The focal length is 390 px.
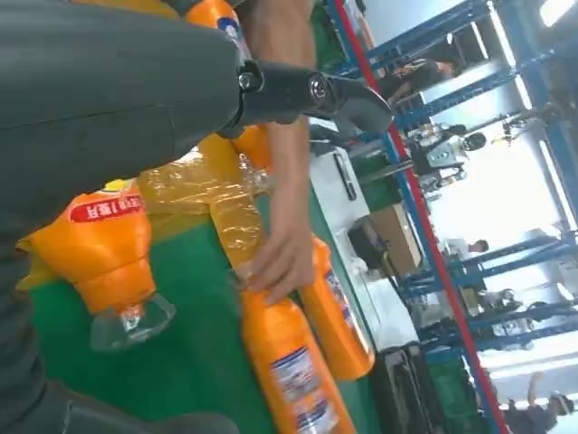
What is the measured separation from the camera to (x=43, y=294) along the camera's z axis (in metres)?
0.281

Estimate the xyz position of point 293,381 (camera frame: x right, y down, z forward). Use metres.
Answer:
(0.005, 0.176, 0.411)

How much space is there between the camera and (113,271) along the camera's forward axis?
0.283 meters

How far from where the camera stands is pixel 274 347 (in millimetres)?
414

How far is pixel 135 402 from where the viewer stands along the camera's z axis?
0.307m

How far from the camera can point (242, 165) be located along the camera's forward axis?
23.18 inches

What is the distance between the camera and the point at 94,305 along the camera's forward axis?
0.281m

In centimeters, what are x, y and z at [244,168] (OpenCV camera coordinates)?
(-6.7, -7.3, 58.7)

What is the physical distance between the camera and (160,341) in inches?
13.83

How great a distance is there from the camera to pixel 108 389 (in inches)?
11.53

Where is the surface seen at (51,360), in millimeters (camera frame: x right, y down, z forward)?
(-164, 99, 268)

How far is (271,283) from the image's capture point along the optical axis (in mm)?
433
